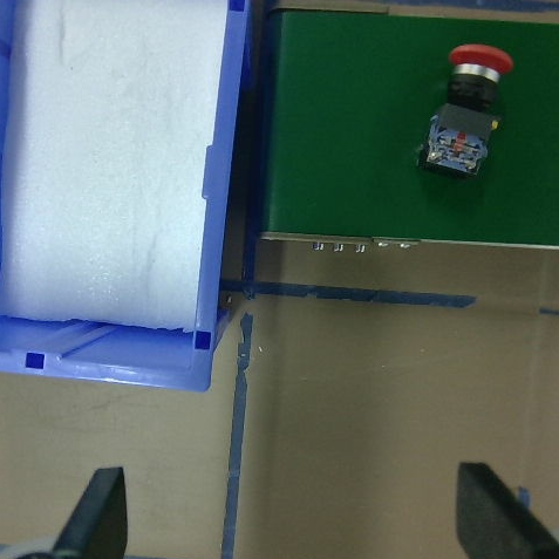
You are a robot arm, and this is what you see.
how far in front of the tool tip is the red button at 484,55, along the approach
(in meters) Something like 0.206 meters.
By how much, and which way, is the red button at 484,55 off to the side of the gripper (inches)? About 5.4 inches right.
